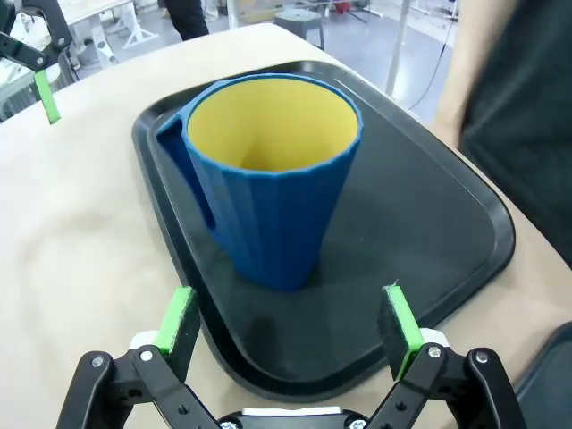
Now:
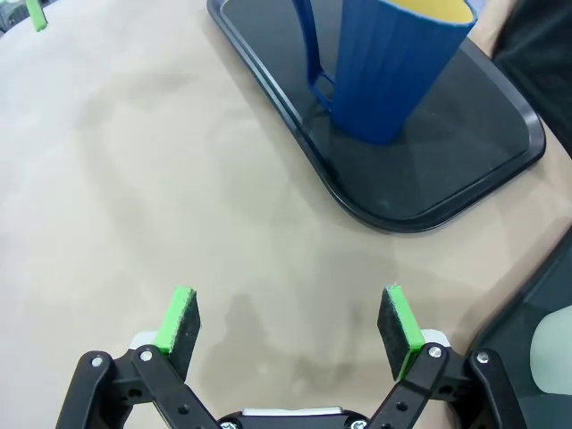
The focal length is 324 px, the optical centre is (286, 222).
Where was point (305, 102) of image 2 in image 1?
[208, 248]
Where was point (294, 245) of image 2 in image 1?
hidden
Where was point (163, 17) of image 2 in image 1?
[97, 143]
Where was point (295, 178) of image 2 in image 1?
hidden
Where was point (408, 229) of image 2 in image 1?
[307, 398]
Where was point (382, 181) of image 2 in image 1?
[286, 339]
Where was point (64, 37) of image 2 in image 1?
[17, 159]
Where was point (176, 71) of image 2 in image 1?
[96, 211]
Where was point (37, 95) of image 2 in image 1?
out of view
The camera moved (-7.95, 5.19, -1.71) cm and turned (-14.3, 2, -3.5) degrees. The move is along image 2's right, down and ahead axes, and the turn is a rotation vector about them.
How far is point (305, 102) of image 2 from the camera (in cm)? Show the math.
Same point in image 1: (208, 248)
Lens distortion: too large to triangulate
Depth ≈ 24.8 cm
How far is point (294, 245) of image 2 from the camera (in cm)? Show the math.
Same point in image 1: hidden, so can't triangulate
Depth ≈ 20.5 cm
